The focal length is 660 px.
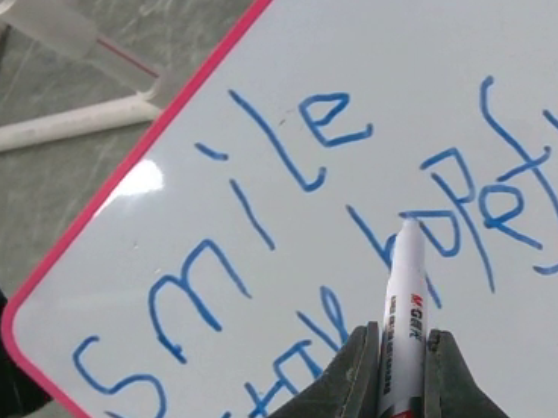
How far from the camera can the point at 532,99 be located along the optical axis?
11.43 inches

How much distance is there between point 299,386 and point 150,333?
0.08m

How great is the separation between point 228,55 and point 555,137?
161 mm

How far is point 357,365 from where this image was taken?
0.358 feet

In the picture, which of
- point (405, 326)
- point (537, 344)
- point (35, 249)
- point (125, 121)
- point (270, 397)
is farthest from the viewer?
point (35, 249)

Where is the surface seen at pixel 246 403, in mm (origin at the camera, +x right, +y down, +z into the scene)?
(-16, 102, 351)

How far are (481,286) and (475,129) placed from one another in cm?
7.6

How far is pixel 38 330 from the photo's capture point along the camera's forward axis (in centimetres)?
38.4

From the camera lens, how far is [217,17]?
2.167ft

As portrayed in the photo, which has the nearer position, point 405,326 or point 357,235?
point 405,326

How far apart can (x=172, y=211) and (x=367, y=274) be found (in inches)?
4.10

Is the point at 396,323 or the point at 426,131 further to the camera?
the point at 426,131

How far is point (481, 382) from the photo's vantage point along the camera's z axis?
311mm

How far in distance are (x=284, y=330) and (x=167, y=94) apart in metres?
0.32

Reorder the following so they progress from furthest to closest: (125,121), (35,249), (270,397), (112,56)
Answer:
(35,249), (125,121), (112,56), (270,397)

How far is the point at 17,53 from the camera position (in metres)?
0.89

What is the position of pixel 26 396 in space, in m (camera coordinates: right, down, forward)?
(-0.161, 0.123, 0.468)

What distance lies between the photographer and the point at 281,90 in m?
0.33

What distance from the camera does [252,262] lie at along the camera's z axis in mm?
342

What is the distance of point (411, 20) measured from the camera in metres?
0.30

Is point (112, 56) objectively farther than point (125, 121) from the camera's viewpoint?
No

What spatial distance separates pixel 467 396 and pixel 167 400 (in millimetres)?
296

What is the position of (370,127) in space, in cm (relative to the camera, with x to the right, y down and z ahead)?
(4.4, -3.9, 31.6)
